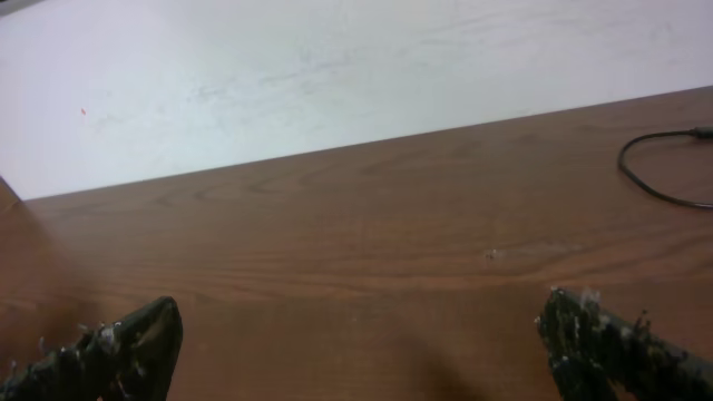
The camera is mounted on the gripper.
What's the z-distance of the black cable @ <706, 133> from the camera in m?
approximately 0.405 meters
